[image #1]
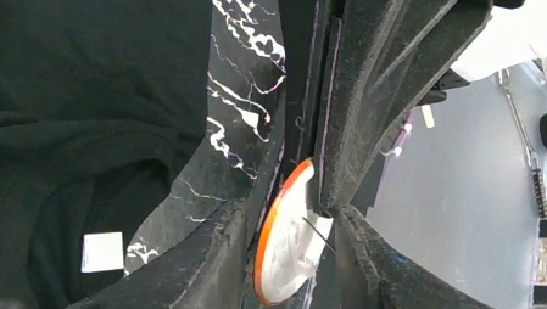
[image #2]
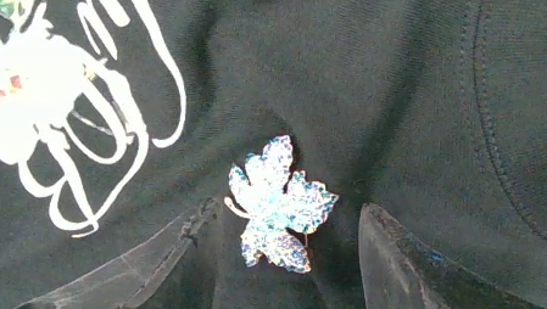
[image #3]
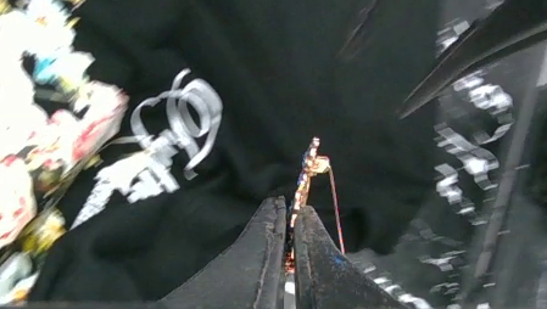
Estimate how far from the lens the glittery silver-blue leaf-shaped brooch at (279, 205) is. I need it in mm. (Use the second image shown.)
I'd estimate 161 mm.
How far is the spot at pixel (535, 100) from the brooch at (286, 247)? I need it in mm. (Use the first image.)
Approximately 862 mm.
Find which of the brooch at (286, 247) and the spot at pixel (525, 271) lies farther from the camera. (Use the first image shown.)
The spot at pixel (525, 271) is further.
